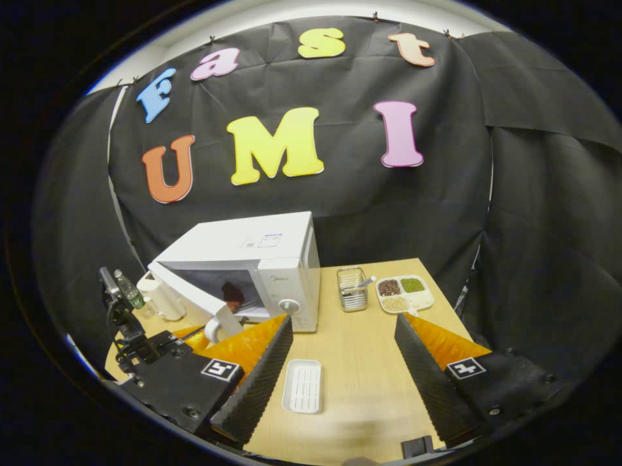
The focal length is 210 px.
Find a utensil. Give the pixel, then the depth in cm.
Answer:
[352, 289], 51.2 cm

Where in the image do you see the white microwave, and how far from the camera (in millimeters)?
(256, 259), 406 millimeters

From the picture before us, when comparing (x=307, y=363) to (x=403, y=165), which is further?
(x=403, y=165)

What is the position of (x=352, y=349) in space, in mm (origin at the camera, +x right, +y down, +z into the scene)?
(89, 307, 408)

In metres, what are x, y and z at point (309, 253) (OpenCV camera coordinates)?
(-0.004, 0.055, 0.490)

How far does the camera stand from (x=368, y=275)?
689mm

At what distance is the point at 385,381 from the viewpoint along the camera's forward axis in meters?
0.303

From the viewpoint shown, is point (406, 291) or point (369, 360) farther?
point (406, 291)

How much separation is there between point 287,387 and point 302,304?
0.704 ft

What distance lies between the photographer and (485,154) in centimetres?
58.8

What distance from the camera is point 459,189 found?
2.265 ft

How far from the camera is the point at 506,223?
22.54 inches

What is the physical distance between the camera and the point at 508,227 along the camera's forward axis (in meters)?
0.558

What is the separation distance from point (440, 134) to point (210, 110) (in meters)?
0.925

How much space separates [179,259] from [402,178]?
79.3 cm

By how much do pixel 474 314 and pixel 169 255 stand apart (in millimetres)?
1398

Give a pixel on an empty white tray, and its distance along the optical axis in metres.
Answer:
(303, 386), 0.314 metres

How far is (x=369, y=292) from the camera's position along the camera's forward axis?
1.950ft

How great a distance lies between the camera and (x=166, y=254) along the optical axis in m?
0.482

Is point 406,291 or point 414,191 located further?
point 414,191
